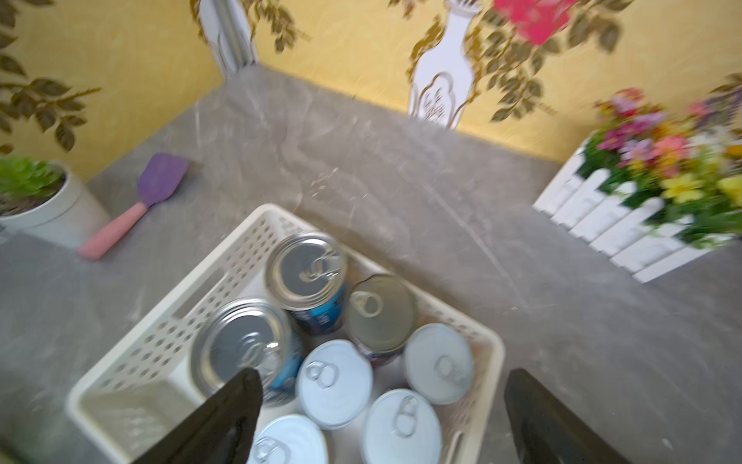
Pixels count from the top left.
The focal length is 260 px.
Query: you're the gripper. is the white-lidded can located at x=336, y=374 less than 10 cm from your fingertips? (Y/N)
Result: N
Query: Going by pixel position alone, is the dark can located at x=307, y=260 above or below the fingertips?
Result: above
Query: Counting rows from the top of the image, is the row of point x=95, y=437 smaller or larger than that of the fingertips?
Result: larger
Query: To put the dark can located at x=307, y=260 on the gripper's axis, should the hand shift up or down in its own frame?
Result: down
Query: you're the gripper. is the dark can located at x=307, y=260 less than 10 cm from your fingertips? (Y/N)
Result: N
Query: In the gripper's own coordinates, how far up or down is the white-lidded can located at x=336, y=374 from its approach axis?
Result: 15.1 cm down
